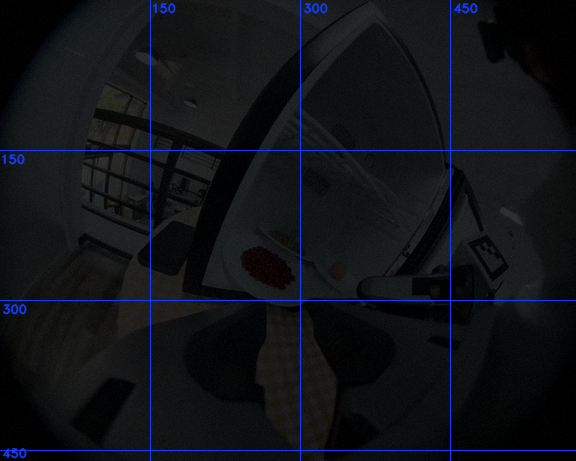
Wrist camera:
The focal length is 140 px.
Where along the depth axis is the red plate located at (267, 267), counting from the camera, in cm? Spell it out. twenty centimetres
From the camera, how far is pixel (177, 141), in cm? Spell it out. fifty-eight centimetres
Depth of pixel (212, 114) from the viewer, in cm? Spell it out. three hundred thirty-one centimetres
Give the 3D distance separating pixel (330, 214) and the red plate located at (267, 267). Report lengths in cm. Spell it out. twenty-nine centimetres
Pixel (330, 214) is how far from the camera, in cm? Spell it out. forty-two centimetres
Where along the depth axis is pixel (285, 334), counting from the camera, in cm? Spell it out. nineteen centimetres
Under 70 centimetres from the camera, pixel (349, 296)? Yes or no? yes
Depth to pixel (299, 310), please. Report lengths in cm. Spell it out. twenty-five centimetres
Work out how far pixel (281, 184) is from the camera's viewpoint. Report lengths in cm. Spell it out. thirty-two centimetres
